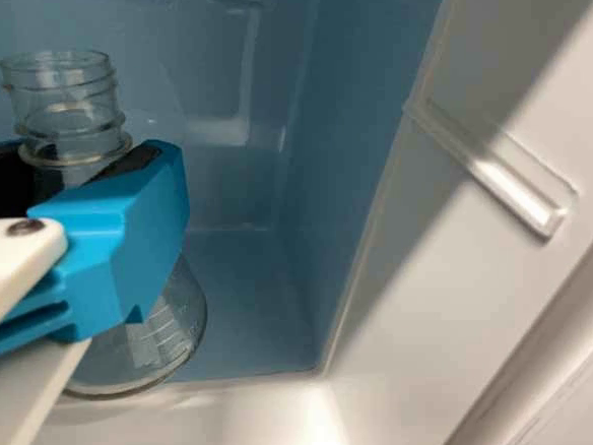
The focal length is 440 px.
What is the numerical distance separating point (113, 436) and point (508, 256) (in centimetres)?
18.5

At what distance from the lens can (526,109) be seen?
0.378 feet

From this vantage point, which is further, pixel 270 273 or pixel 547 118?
pixel 270 273

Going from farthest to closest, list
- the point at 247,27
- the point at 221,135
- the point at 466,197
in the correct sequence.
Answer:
the point at 221,135 → the point at 247,27 → the point at 466,197

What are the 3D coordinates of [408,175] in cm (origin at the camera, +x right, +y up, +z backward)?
(4.1, 1.7, -16.4)

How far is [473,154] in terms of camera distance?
13.3 cm

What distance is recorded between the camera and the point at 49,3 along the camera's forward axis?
0.733 feet

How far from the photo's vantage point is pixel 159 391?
0.222 m

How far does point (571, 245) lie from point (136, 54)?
23.2 cm

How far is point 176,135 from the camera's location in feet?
0.925

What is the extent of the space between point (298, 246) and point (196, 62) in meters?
0.127

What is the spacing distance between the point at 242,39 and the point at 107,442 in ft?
0.727

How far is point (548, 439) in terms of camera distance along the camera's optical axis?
128 millimetres

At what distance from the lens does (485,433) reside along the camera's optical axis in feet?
0.477

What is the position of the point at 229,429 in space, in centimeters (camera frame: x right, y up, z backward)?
(-3.2, -10.1, -21.4)

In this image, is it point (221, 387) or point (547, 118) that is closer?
point (547, 118)

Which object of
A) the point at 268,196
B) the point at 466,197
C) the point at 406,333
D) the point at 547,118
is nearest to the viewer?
the point at 547,118

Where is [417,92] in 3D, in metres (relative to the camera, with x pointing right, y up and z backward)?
(0.042, 0.045, -0.158)

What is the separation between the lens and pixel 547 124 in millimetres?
110

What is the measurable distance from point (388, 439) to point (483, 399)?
60mm

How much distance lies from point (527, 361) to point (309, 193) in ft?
0.529

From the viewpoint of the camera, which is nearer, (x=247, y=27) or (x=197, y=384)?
(x=197, y=384)

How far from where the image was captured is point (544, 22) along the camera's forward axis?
0.362ft
